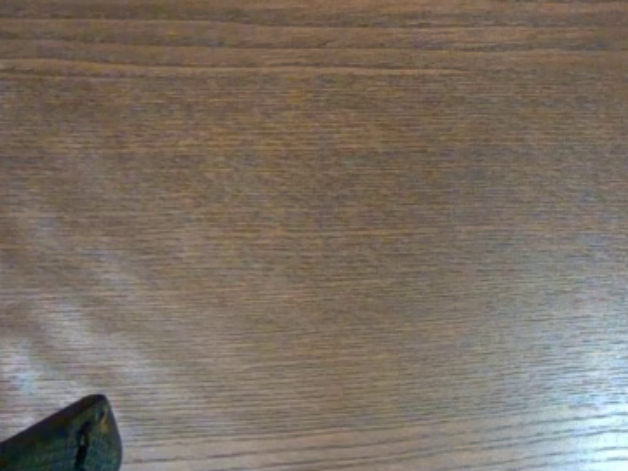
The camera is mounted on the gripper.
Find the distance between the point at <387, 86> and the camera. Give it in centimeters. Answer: 17.8 cm or so.
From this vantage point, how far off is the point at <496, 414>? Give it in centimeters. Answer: I'd say 21.5 cm.
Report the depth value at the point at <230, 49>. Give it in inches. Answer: Estimated at 7.1 in.
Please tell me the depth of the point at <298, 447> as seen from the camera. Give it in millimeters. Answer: It's about 230 mm away.
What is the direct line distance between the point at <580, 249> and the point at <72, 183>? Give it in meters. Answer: Just about 0.175 m.
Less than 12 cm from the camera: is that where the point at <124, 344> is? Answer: No
